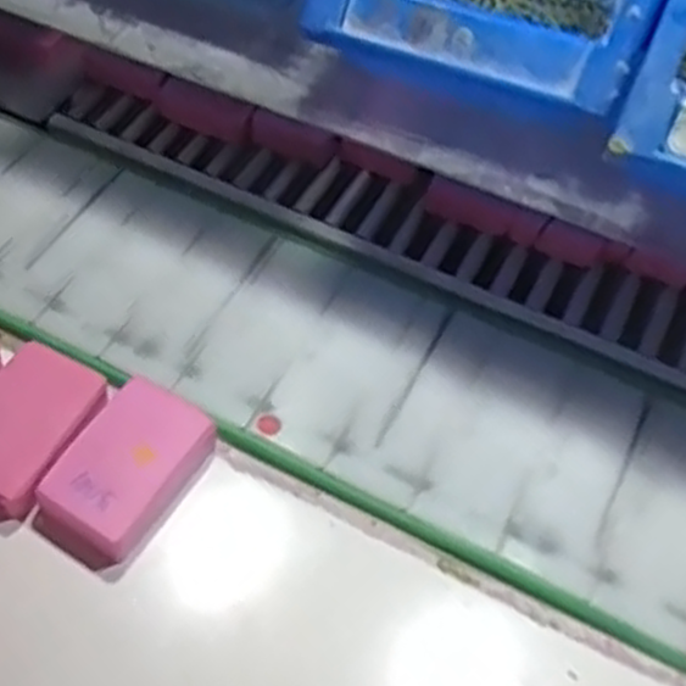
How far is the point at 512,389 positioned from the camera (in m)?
0.45

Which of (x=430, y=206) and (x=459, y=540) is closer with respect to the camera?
(x=459, y=540)

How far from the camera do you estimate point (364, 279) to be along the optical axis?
0.48m

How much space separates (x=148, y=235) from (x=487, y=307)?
173mm

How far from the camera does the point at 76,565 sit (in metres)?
0.37

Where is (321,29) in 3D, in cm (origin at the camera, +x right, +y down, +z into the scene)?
(-1.0, -12.1, 37.3)

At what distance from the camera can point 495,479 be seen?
1.352ft

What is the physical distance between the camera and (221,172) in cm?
52.0

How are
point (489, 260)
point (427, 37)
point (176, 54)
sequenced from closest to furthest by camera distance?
point (427, 37) → point (176, 54) → point (489, 260)

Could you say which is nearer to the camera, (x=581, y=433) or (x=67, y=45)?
(x=581, y=433)

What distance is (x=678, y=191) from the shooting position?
382mm

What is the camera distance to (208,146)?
0.53 m

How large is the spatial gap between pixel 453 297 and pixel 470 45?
14.5 cm

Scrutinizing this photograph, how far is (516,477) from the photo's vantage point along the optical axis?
415 millimetres

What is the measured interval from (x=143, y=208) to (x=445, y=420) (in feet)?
0.62

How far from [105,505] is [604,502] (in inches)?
8.14

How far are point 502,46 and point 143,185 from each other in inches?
8.31

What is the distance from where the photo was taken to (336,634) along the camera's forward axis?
2.580ft

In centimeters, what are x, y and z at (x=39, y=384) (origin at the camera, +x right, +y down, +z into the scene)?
(-13.0, 1.8, 39.5)

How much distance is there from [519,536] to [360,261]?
0.536ft

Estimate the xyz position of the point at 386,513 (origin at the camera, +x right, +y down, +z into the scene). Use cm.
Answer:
(1.7, 7.1, 40.4)

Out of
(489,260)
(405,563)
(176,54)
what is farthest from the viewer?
(405,563)

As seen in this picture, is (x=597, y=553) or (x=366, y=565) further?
(x=366, y=565)
